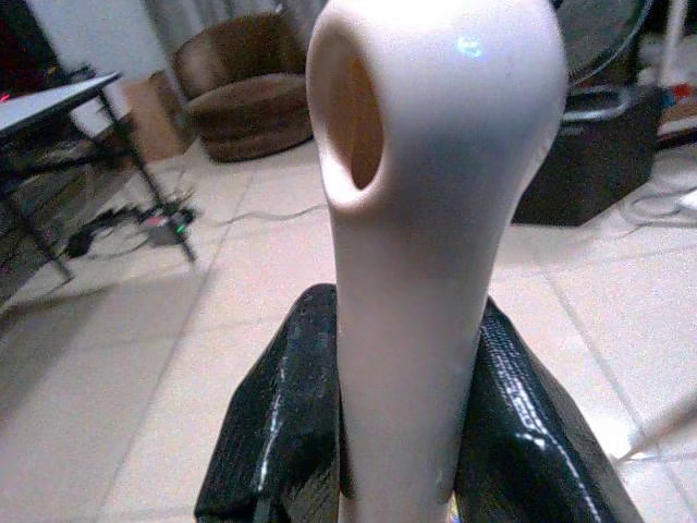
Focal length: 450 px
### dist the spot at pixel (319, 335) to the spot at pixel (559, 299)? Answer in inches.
~42.3 inches.

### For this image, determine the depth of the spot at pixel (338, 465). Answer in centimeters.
~6.3 centimeters.

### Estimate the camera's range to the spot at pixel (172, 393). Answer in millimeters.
~1033 millimeters.

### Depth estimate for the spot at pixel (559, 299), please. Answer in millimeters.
~1022 millimeters.

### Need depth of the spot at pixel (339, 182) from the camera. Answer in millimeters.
~61 millimeters.

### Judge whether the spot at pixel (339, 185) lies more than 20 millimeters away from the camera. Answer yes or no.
Yes.

